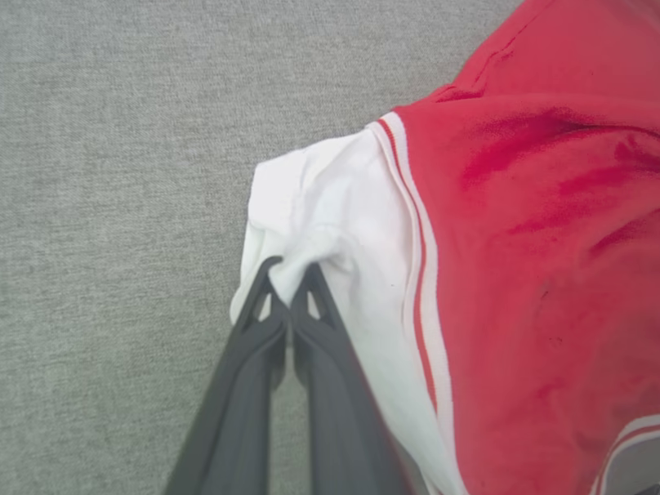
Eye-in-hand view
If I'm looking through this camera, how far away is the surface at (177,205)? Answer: Estimated at 6.2 inches.
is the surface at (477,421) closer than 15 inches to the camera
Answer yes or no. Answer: yes
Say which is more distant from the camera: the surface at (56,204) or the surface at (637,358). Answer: Farther: the surface at (637,358)
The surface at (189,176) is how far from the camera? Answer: About 6.4 inches from the camera.
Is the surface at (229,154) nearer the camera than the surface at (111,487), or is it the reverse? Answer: Closer: the surface at (111,487)
